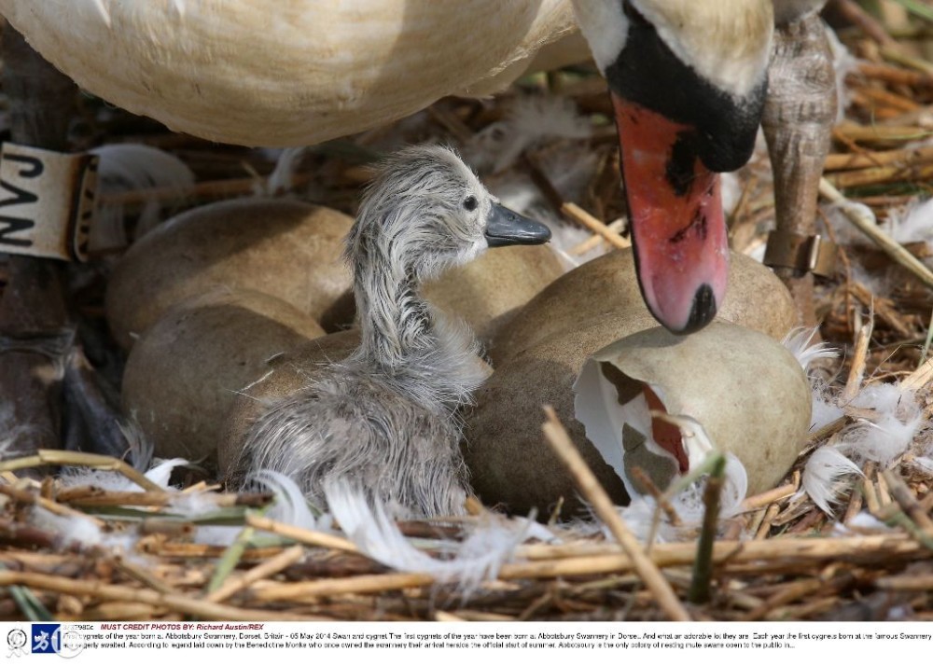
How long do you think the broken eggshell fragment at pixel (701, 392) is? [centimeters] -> Probably 9.8cm.
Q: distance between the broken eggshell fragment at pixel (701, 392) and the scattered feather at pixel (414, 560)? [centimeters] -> Approximately 14.4cm.
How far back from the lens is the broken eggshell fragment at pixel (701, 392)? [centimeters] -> It's 81.9cm away.
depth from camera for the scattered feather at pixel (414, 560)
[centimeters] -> It's about 75.7cm away.
